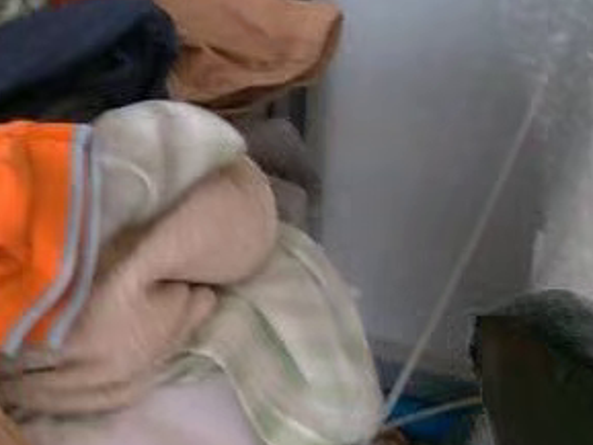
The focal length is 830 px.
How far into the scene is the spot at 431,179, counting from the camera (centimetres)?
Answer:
Seen from the camera, the spot at 431,179 lies at a depth of 100.1 centimetres.
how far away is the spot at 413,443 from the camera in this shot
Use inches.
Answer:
The estimated depth of the spot at 413,443 from the camera is 42.5 inches.
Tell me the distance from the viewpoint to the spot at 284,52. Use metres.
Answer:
The spot at 284,52 sits 0.530 metres from the camera.
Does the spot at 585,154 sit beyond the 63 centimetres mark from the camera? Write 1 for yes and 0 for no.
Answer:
0
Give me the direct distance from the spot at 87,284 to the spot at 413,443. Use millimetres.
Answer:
A string stretched from the spot at 87,284 to the spot at 413,443 would measure 853 millimetres.
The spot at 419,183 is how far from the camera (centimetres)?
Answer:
Along the camera's viewing axis, the spot at 419,183 is 101.0 centimetres out.
